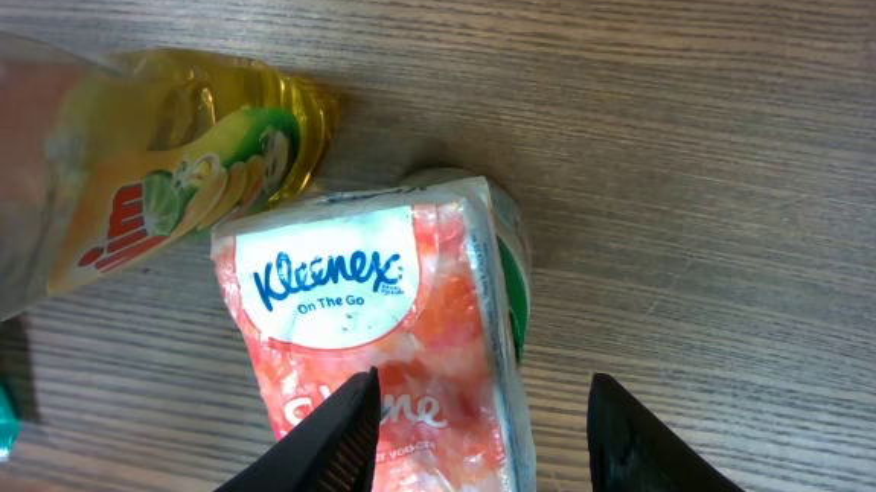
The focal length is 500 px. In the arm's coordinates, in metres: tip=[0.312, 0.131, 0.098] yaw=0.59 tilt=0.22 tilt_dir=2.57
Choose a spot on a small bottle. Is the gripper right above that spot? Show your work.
Small bottle: pixel (163, 139)
Where the gripper would land: (481, 398)
Gap right in the picture: about -0.078 m
Gap up in the picture: about 0.046 m
Picture right, in the arm's axes = (cos(yaw), sin(yaw)) = (cos(0.59), sin(0.59)) = (0.831, 0.556)
Picture up, in the arm's axes = (-sin(yaw), cos(yaw)) = (-0.556, 0.831)
Move = gap right * picture right + gap up * picture up = -0.078 * (0.831, 0.556) + 0.046 * (-0.556, 0.831) = (-0.090, -0.005) m
Target = tip + move = (0.312, 0.131) + (-0.090, -0.005) = (0.222, 0.126) m
Distance to move = sqrt((-0.090)^2 + (-0.005)^2) = 0.090 m
Lined up (within 0.02 m)? 0.090 >= 0.02, so no
